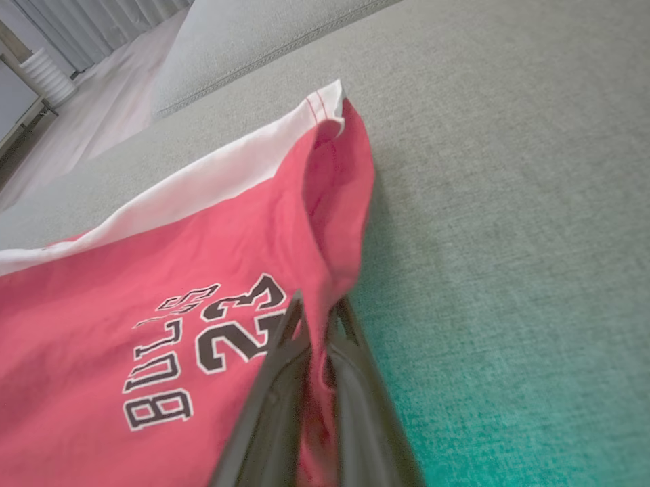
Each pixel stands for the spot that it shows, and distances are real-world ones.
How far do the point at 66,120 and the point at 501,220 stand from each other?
3.048 m

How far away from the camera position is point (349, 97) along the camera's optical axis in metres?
0.212

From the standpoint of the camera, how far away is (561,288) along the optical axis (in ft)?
0.346

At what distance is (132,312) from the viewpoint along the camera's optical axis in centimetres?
13.8

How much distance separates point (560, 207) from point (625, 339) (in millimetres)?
49

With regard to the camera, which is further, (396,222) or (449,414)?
(396,222)

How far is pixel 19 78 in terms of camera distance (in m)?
2.308

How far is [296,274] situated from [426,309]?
4.8 cm

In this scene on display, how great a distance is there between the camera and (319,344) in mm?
80

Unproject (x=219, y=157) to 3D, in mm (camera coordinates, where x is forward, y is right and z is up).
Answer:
(161, -50, 41)

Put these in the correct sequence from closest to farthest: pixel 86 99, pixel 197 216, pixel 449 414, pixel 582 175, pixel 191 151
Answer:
pixel 449 414 < pixel 582 175 < pixel 197 216 < pixel 191 151 < pixel 86 99

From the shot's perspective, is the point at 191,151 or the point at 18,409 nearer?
the point at 18,409

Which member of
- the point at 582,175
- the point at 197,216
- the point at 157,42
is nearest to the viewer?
the point at 582,175

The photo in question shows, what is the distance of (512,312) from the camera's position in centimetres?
10.6

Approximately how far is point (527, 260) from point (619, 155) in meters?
0.057

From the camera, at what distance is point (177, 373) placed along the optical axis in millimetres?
104

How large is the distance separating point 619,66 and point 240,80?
0.275 meters

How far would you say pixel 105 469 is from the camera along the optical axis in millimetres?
98

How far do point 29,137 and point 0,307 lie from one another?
3.287m

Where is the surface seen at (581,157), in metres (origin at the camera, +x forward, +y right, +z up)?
(0.130, 0.098, 0.033)

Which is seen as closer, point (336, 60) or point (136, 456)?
point (136, 456)

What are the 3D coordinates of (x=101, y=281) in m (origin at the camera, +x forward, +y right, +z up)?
(0.165, -0.114, -0.020)

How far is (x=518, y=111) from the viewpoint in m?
0.155
